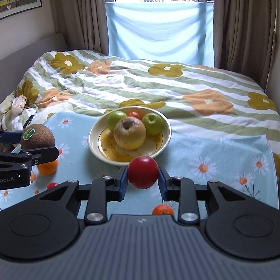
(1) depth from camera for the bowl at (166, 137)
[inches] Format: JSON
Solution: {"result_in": 14.1}
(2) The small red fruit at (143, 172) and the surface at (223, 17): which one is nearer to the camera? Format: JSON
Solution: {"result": "small red fruit at (143, 172)"}
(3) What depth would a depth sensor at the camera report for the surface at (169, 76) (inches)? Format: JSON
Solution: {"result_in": 39.8}
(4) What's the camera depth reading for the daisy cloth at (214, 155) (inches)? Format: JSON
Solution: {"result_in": 13.5}
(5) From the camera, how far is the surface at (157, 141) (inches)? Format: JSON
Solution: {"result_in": 15.0}
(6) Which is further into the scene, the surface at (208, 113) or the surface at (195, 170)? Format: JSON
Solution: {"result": "surface at (208, 113)"}
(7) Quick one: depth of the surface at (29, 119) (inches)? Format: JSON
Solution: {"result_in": 32.3}
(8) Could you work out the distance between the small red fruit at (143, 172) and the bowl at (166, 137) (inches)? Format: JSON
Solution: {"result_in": 9.3}
